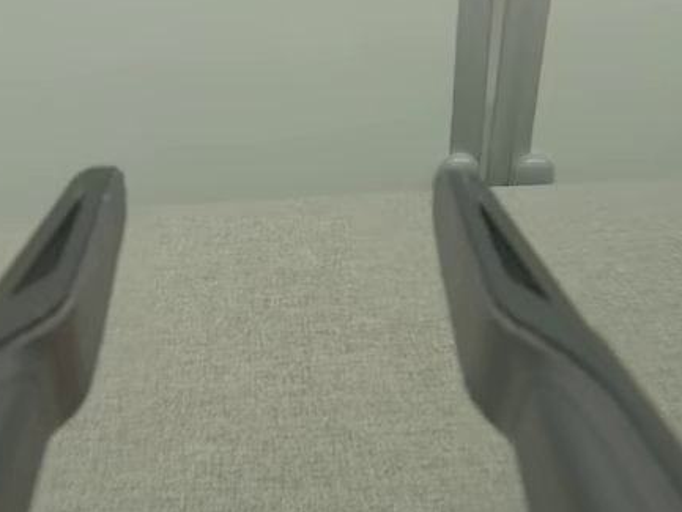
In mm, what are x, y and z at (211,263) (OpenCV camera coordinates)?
(-63, 3, 375)

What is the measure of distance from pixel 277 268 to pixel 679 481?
305mm

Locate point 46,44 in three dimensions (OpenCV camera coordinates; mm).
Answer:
(-265, -190, 651)

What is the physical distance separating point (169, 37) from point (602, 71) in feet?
1.304

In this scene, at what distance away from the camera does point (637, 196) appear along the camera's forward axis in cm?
44.2

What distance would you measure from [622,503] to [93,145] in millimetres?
704

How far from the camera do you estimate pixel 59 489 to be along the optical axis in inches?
10.24

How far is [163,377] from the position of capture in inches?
12.00

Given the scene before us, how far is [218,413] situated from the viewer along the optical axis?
0.288 meters

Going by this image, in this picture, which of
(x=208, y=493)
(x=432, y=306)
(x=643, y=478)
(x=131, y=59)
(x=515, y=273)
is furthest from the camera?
(x=131, y=59)

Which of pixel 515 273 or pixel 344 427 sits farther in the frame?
pixel 344 427

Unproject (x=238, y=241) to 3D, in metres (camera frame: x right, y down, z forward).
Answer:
(-0.053, -0.008, 0.392)

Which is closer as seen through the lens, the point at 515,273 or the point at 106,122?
the point at 515,273

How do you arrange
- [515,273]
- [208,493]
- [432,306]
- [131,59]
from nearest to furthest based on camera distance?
[515,273] → [208,493] → [432,306] → [131,59]

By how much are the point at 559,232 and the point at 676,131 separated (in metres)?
0.426

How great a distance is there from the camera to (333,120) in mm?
725

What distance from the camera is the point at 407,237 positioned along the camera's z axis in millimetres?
398

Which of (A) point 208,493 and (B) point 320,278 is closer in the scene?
(A) point 208,493

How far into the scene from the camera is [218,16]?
656mm

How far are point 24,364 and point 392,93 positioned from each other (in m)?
0.668

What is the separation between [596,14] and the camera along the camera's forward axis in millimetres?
684

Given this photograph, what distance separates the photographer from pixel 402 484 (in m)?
0.264

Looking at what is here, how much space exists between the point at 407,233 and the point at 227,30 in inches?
13.82
